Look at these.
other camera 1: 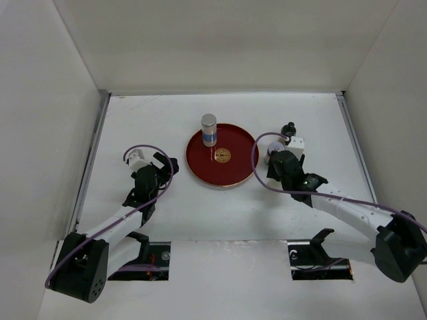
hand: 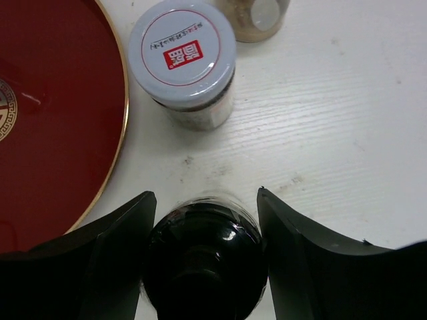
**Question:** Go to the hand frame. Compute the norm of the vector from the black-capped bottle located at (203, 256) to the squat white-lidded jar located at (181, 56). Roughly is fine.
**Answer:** Around 106 mm.

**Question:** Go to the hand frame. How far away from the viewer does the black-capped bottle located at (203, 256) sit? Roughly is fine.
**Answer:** Around 91 mm.

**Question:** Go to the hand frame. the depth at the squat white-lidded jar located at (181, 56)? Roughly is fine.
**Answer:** Around 144 mm.

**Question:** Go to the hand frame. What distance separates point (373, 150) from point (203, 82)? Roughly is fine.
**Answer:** Around 172 mm.

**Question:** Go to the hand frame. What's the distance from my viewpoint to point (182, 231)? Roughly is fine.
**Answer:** Around 103 mm.

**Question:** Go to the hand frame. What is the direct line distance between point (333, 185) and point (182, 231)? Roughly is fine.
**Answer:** Around 171 mm.

